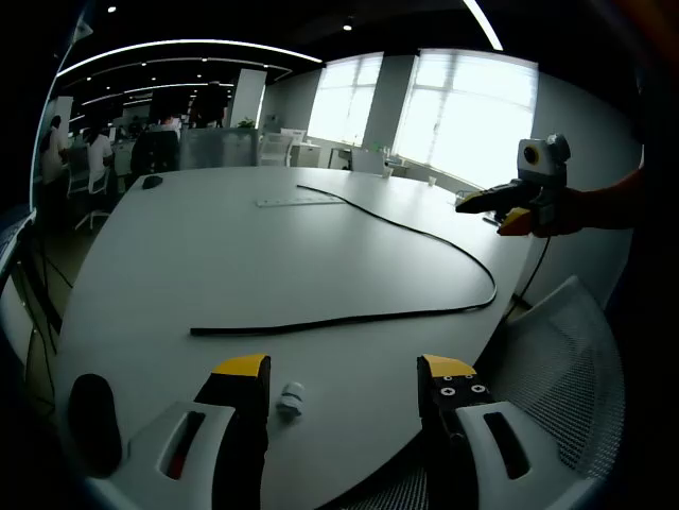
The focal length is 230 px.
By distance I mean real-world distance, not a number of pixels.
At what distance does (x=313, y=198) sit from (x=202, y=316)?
566 mm

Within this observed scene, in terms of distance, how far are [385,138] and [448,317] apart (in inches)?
135.39

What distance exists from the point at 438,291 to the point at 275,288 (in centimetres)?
29.0

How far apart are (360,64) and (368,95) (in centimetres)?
88.3

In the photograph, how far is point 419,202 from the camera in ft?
3.480

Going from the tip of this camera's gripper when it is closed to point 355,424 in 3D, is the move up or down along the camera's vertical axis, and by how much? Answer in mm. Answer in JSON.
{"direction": "down", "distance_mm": 97}

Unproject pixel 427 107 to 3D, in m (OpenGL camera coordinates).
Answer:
(1.194, 2.120, -2.519)

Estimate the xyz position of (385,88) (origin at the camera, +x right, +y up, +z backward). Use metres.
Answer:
(0.699, 2.757, -2.881)

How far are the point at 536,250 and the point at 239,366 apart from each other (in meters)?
2.681

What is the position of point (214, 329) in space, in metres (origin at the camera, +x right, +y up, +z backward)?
(-0.146, -0.083, -0.216)

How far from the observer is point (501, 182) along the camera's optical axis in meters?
2.026

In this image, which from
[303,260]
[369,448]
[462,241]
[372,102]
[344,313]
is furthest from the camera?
[372,102]

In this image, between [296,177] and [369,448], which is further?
[296,177]

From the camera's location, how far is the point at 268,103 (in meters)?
5.651

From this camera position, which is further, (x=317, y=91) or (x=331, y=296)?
(x=317, y=91)

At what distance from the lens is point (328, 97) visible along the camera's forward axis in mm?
3953

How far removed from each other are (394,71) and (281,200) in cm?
364.0

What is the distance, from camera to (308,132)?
182.16 inches

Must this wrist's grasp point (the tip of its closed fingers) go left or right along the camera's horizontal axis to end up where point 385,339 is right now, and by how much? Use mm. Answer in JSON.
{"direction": "right", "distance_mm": 51}

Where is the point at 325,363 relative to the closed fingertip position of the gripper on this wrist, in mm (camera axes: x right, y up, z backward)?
(-23, -56, -107)

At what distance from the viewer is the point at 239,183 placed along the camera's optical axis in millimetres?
733

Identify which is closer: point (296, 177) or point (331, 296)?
point (331, 296)

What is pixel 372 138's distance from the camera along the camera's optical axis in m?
3.322

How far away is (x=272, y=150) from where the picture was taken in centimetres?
286.4

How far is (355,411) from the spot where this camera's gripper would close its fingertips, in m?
0.111

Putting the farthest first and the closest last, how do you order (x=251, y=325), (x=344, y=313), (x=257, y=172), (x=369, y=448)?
(x=257, y=172) → (x=344, y=313) → (x=251, y=325) → (x=369, y=448)

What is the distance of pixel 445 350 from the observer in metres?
0.269
